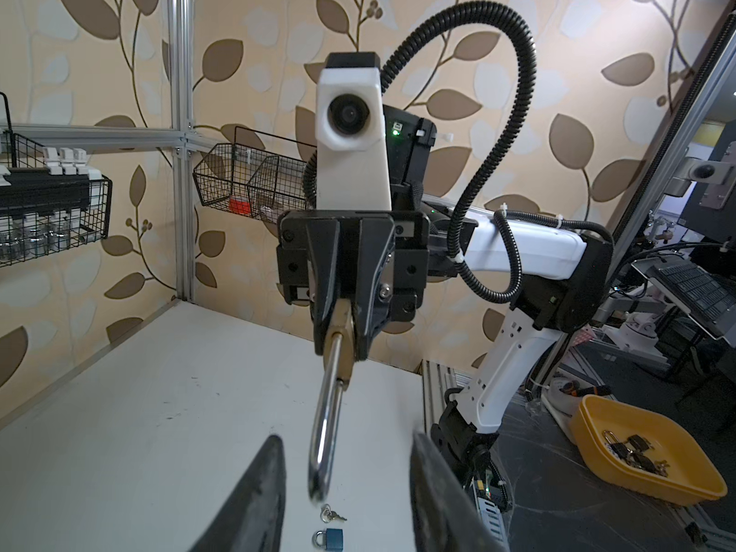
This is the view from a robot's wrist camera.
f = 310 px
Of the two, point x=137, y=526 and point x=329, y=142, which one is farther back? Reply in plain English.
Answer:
Point x=137, y=526.
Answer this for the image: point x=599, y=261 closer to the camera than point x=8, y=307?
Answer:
Yes.
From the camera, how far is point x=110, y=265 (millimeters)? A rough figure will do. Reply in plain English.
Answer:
632 mm.
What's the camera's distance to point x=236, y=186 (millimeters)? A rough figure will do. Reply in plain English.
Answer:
Somewhere near 743 mm.
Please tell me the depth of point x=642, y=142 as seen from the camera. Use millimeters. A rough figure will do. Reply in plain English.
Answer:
The depth is 641 mm.
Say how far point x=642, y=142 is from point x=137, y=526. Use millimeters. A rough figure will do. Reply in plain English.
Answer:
Close to 1059 mm.
